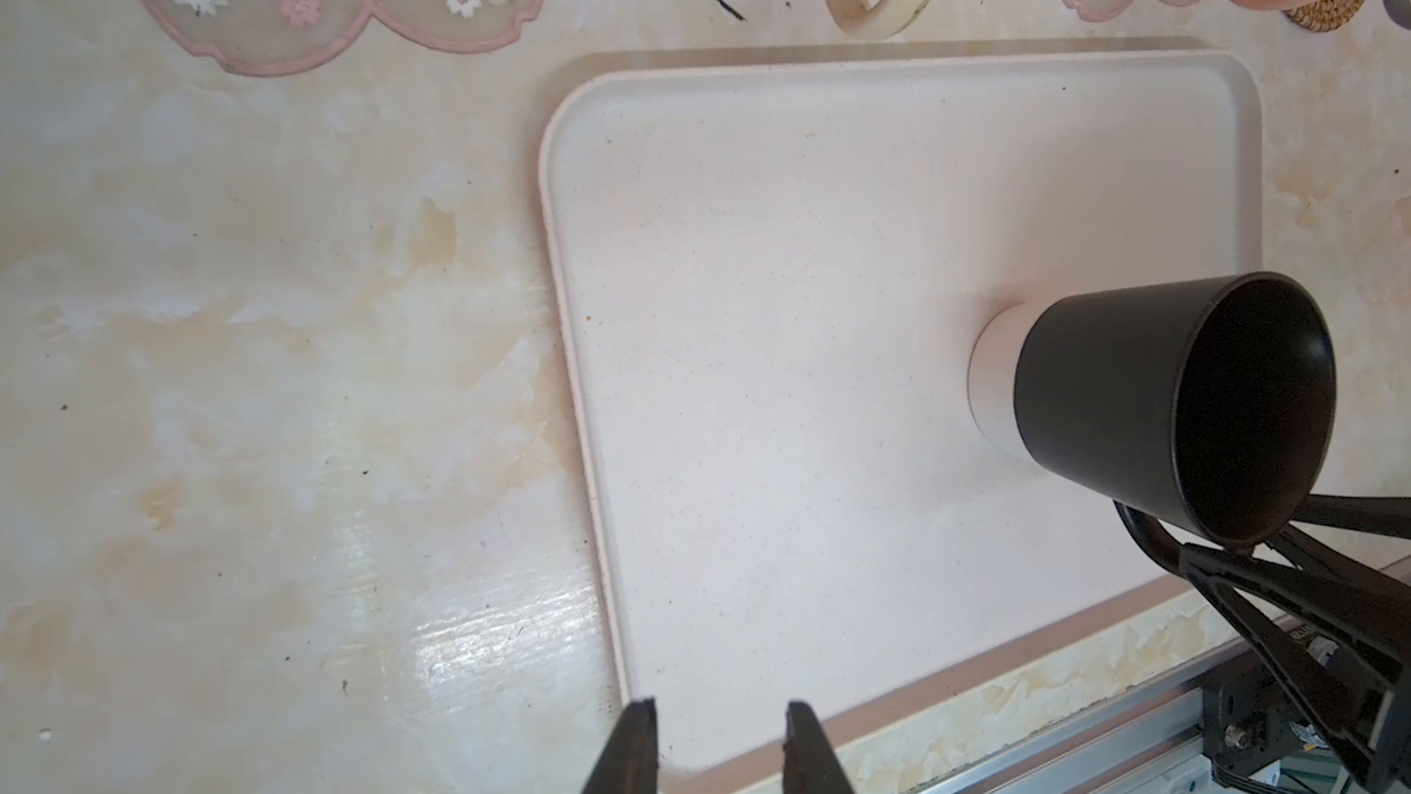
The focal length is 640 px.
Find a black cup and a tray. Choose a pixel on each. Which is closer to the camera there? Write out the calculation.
Black cup: at (1130, 393), depth ≈ 21.0 cm
Tray: at (758, 306), depth ≈ 25.9 cm
Depths: 21.0 < 25.9
Answer: black cup
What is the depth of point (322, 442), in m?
0.21
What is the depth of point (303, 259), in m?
0.20
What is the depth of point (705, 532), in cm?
26.0
